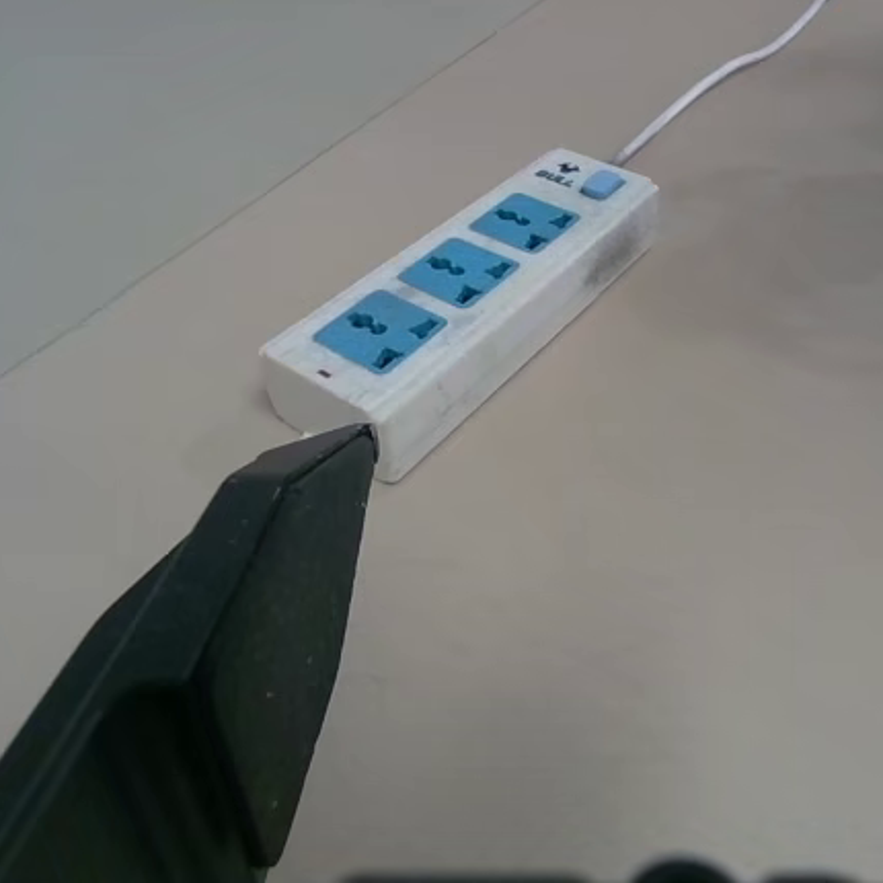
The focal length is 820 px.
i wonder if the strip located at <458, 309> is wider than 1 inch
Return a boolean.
True
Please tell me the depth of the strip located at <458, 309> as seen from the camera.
About 28.1 centimetres from the camera.
